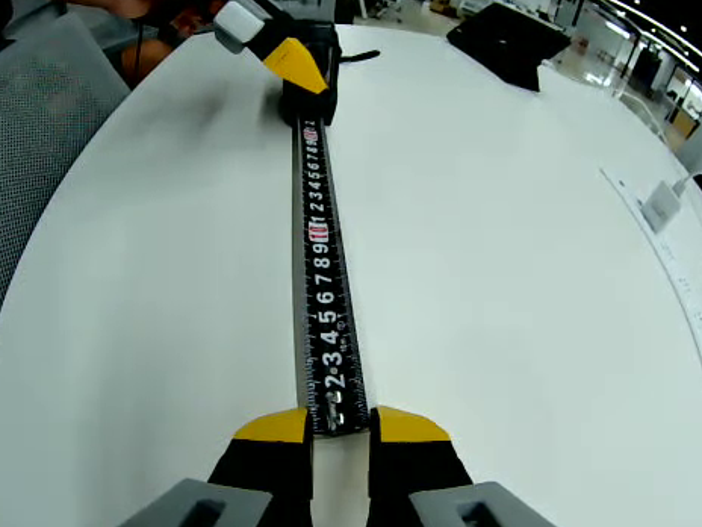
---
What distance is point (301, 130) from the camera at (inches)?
~9.0 inches
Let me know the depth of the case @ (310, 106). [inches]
~9.3 inches
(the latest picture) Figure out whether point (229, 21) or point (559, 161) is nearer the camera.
point (229, 21)
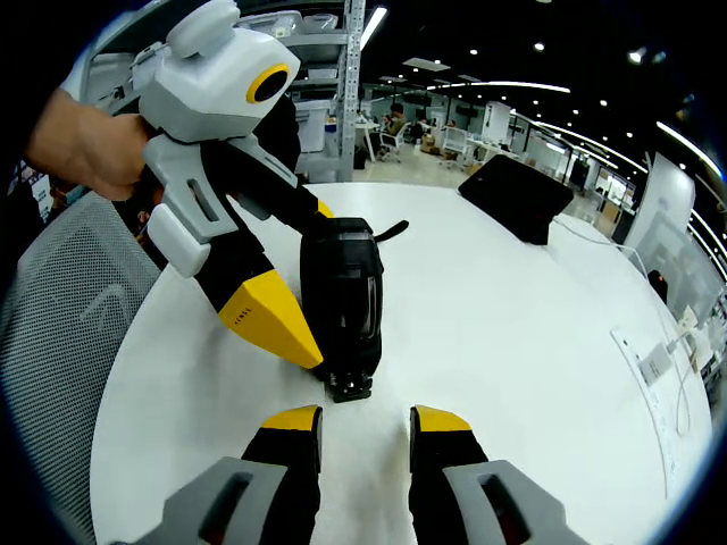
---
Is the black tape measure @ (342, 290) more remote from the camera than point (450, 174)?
no
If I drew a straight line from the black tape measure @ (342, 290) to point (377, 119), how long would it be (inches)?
~224.3 inches
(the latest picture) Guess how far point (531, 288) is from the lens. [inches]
~9.9 inches
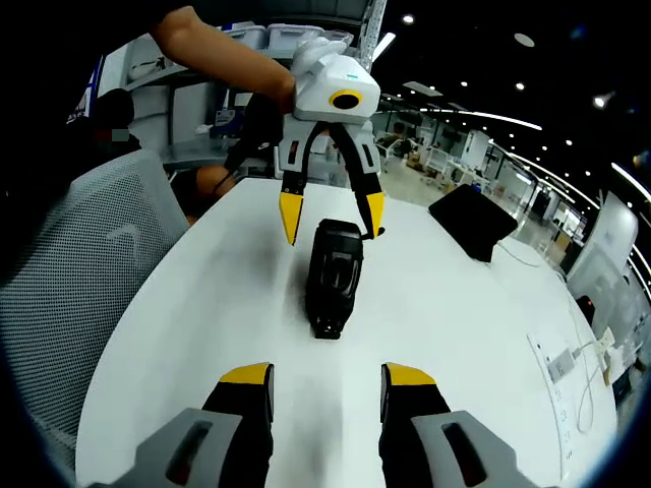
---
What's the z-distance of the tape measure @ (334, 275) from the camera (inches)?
~7.2 inches
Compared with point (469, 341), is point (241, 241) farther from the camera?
yes
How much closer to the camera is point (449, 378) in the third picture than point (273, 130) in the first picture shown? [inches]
2.8 inches
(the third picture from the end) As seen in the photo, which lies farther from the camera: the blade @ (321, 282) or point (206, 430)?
the blade @ (321, 282)
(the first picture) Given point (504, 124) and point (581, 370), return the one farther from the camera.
point (504, 124)
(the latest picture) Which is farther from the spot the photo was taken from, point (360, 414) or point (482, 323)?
point (482, 323)
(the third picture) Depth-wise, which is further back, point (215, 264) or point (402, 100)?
point (402, 100)
